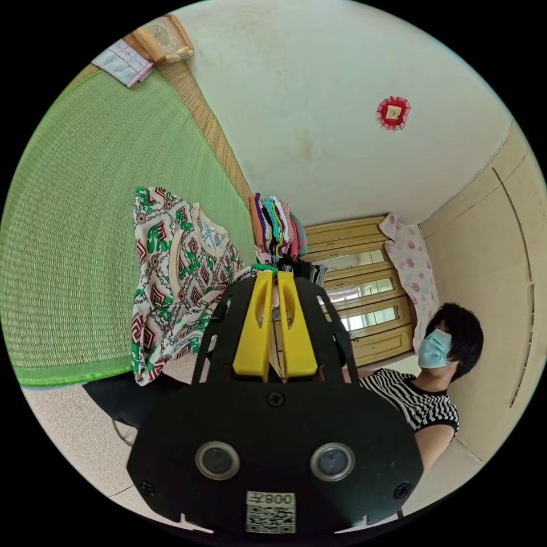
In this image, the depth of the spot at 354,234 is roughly 7.8 ft.
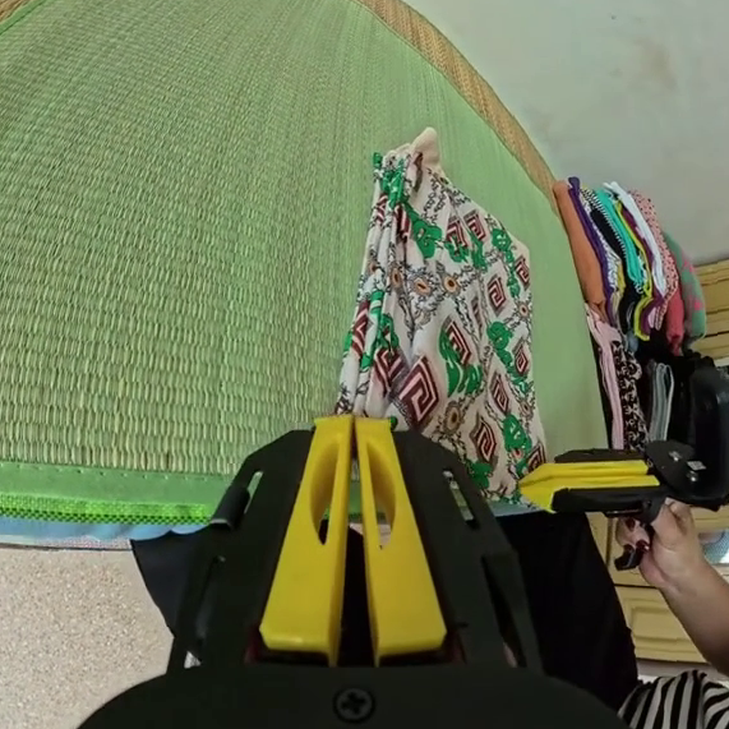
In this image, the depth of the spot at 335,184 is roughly 1.3 ft.
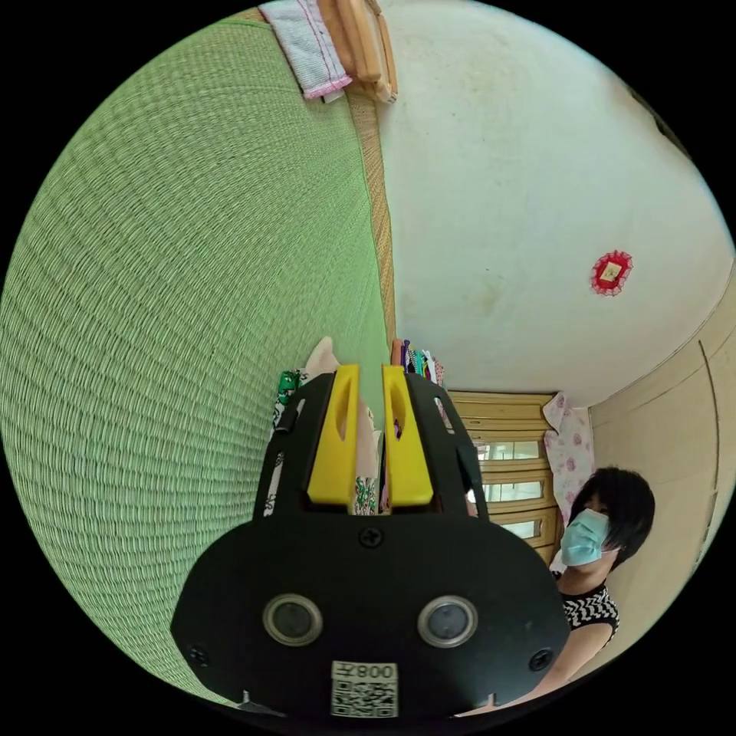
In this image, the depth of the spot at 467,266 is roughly 3.3 ft.
